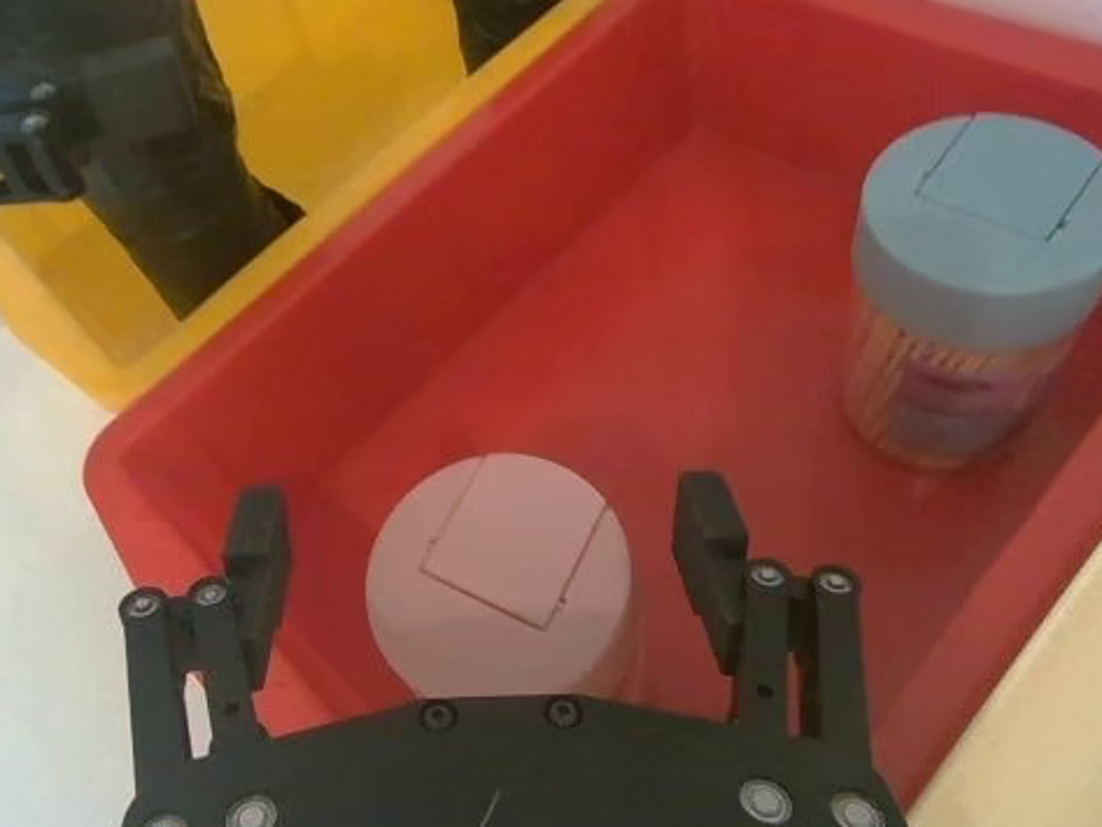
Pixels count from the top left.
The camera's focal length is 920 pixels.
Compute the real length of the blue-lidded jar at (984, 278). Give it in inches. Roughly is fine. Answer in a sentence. Taking its longest dimension, the blue-lidded jar at (984, 278) measures about 3 inches.
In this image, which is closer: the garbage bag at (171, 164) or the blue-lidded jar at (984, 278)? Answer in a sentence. Checking the garbage bag at (171, 164) against the blue-lidded jar at (984, 278), the one with less depth is the blue-lidded jar.
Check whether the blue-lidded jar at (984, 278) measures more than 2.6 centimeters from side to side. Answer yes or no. Yes.
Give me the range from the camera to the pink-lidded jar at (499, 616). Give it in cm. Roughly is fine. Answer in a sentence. The pink-lidded jar at (499, 616) has a depth from the camera of 17 centimeters.
